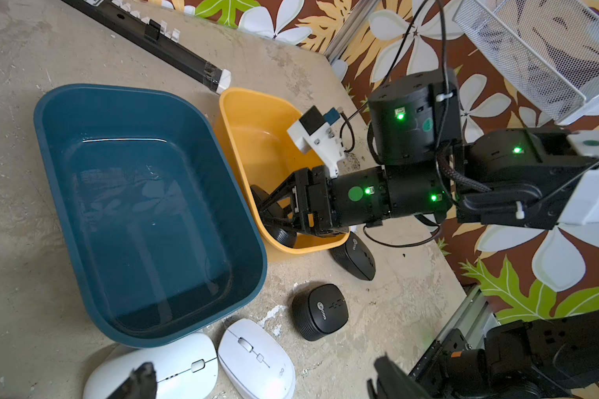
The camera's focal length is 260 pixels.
If the glossy white oval mouse had to be moved to sit on the centre marker, should it go right or left? Answer: Right.
As seen from the camera, a string stretched from the gripper to the glossy white oval mouse would run in which direction, left or right? Answer: Left.
